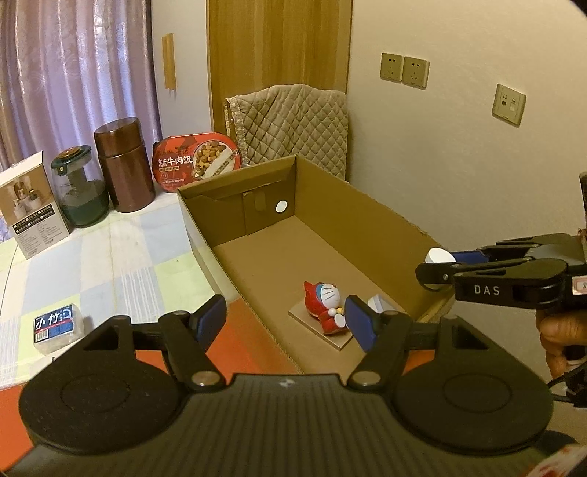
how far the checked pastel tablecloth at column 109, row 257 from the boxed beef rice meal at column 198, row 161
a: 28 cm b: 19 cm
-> a
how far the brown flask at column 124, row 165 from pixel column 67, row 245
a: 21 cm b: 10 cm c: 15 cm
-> a
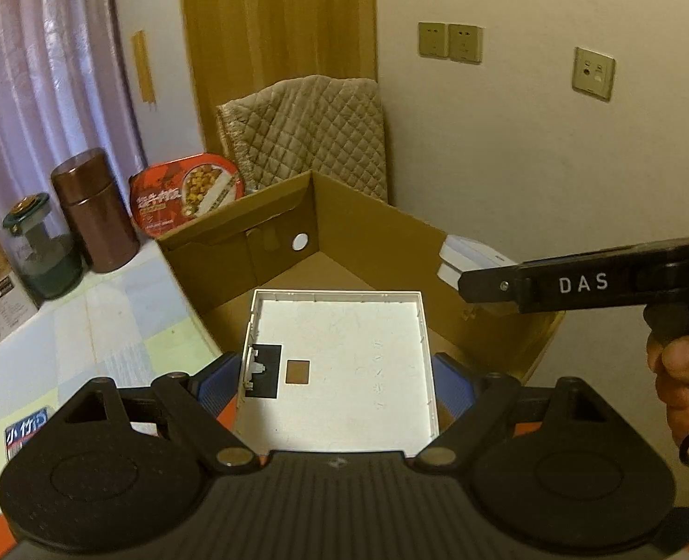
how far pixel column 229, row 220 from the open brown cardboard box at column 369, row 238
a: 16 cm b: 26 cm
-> a
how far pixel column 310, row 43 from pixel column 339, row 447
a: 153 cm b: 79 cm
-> b
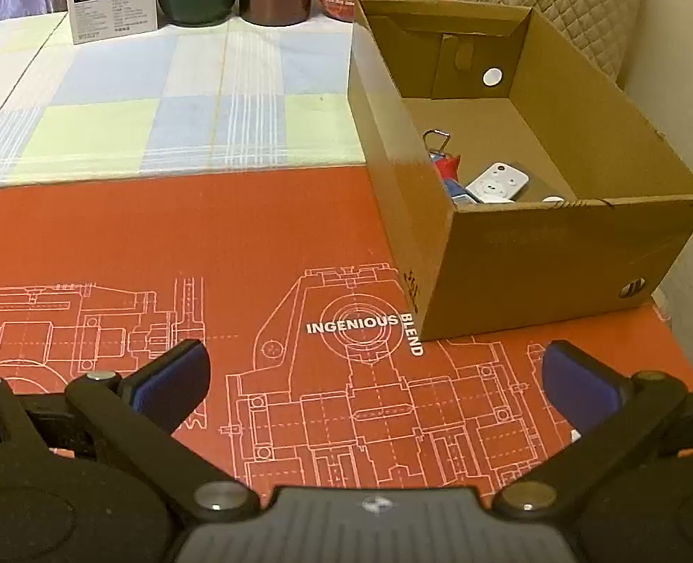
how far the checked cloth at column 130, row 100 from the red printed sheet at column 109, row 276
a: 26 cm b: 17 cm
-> a
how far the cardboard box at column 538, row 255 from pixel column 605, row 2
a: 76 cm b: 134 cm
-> a
